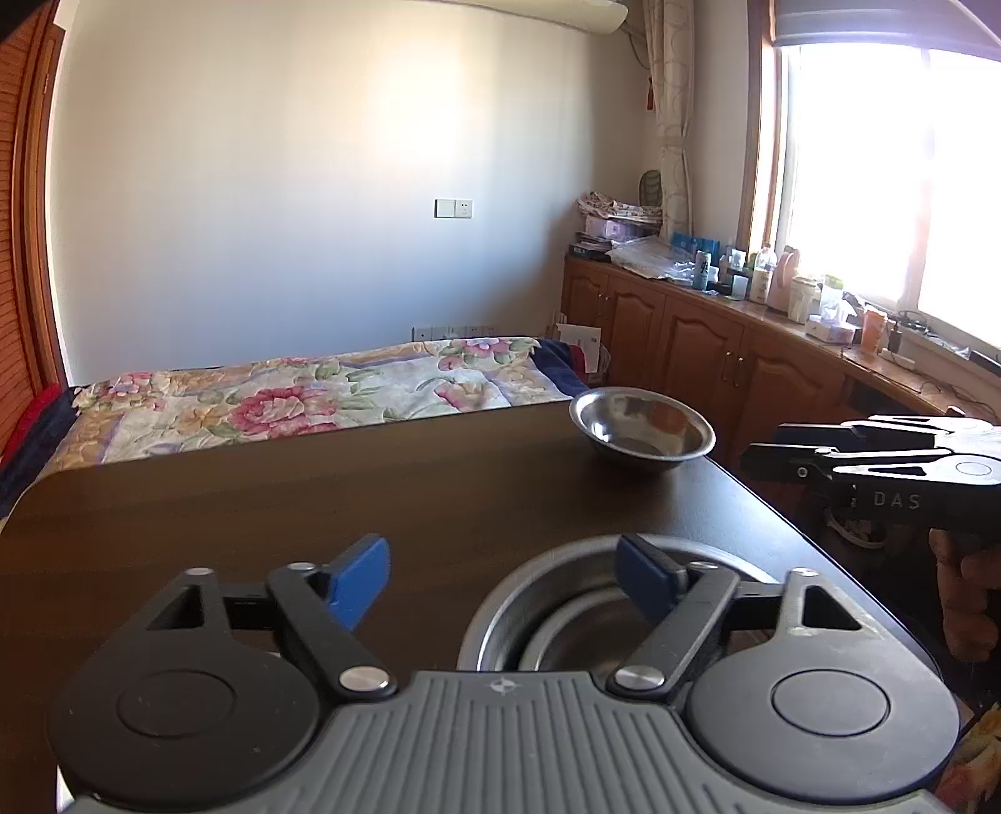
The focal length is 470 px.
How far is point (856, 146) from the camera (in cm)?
110.9
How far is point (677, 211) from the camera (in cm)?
182.1
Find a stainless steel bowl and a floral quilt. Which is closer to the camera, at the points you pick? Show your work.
Stainless steel bowl: pixel (648, 431), depth ≈ 44.0 cm
Floral quilt: pixel (144, 414), depth ≈ 90.1 cm
Depths: 44.0 < 90.1
Closer to the camera: stainless steel bowl
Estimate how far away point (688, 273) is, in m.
1.610
